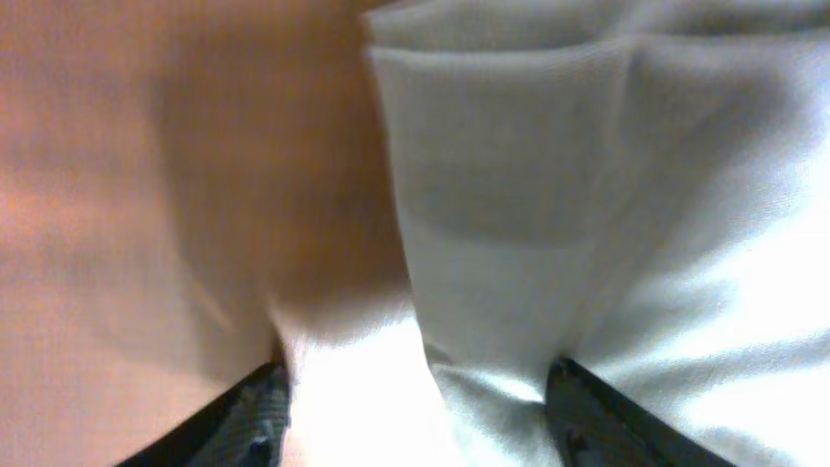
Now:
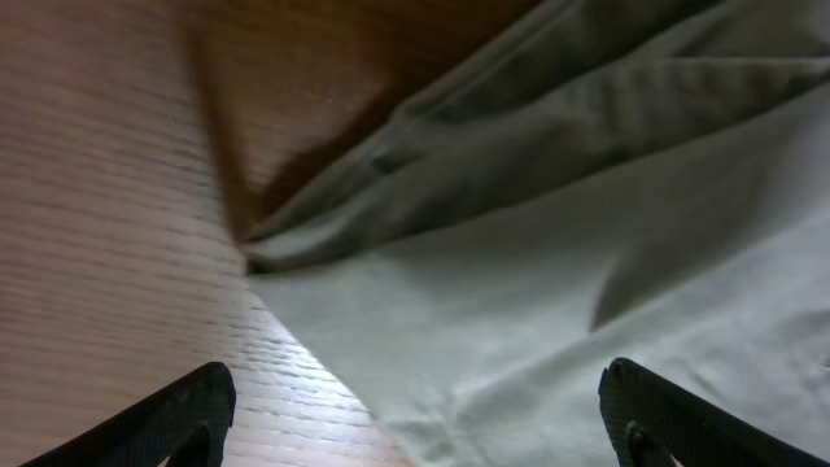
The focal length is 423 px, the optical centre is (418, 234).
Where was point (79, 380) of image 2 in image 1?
out of view
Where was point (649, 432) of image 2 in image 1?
on the gripper
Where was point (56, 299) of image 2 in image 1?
out of view
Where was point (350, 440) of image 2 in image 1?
out of view
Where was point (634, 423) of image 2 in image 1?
on the gripper
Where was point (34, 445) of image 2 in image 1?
out of view
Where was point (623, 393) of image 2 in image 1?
on the gripper
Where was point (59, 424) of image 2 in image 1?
out of view
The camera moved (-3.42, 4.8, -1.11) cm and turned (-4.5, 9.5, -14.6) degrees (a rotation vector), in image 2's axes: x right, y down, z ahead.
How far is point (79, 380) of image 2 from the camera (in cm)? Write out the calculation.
In image 1: out of view, so can't triangulate
Depth by eye ≈ 12.5 cm
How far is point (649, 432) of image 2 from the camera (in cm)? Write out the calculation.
In image 1: it moves with the camera, so can't triangulate
Depth by eye ≈ 7.8 cm
